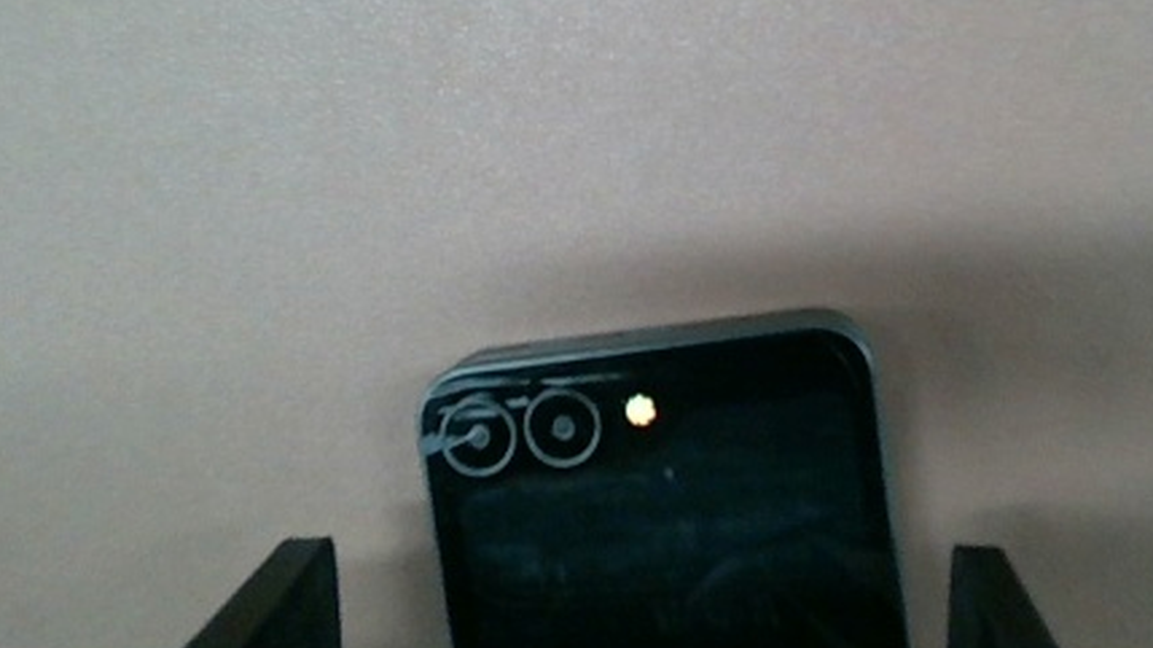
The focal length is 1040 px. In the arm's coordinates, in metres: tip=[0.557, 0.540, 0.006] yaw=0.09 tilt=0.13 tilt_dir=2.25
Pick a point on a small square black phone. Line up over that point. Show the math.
Small square black phone: pixel (662, 592)
Going straight down, the gripper lands at: (653, 571)
Offset right in the picture ≈ 0.002 m
Offset up in the picture ≈ -0.001 m
Picture right, in the arm's axes = (cos(yaw), sin(yaw)) = (cos(0.09), sin(0.09)) = (0.996, 0.090)
Picture up, in the arm's axes = (-sin(yaw), cos(yaw)) = (-0.090, 0.996)
Move = offset right × picture right + offset up × picture up = 0.002 × (0.996, 0.090) + (-0.001) × (-0.090, 0.996) = (0.002, -0.001) m
Target = tip + move = (0.557, 0.540) + (0.002, -0.001) = (0.559, 0.539) m
Length of the move = √(0.002² + (-0.001)²) = 0.002 m
Lined up already (within 0.02 m)? 0.002 < 0.02, so yes
